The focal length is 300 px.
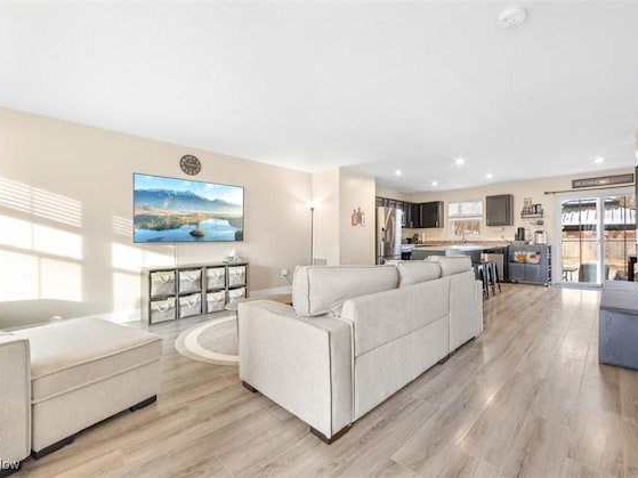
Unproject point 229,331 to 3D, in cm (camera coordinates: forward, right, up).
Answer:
(343, -101, -105)

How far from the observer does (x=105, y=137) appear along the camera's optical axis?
3.75 m

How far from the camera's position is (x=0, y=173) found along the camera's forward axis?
310cm

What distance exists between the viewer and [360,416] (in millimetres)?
1698

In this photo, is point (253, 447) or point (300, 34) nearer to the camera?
point (253, 447)

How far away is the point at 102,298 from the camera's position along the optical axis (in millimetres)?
3738

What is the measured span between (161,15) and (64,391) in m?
2.20

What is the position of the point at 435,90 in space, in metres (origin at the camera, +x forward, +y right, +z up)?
(2.73, 1.06, 1.35)

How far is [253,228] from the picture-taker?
531 cm

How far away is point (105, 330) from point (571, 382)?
10.7ft

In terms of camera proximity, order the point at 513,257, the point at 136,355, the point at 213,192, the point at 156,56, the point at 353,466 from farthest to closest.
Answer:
the point at 513,257
the point at 213,192
the point at 156,56
the point at 136,355
the point at 353,466

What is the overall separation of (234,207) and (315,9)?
358cm

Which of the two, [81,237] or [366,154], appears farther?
[366,154]

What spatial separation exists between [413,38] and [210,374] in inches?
113

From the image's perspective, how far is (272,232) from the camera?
5586 mm

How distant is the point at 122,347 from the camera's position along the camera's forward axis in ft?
5.81

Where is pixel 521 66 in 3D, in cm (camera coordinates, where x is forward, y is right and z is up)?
(234, 158, 135)

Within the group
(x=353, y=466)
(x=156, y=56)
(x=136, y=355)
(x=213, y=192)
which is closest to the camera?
(x=353, y=466)

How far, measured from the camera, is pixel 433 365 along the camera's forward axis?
2.42m

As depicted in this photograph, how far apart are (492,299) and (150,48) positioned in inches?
219

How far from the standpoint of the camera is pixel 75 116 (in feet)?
11.1

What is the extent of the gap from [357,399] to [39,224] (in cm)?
378

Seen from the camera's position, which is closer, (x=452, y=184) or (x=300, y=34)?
(x=300, y=34)
